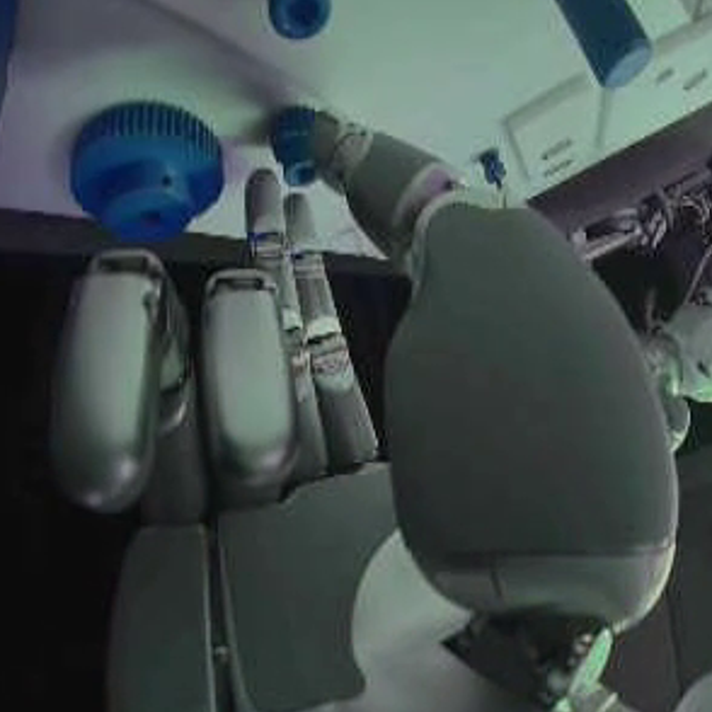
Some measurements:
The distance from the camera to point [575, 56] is 101 millimeters.
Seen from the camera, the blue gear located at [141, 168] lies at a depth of 88 millimeters.
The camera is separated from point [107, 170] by 85 millimeters.
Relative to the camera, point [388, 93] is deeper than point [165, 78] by 29 millimeters.
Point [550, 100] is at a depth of 125 millimeters.
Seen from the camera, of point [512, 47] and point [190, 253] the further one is point [190, 253].
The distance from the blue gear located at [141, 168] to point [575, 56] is 188 millimeters.
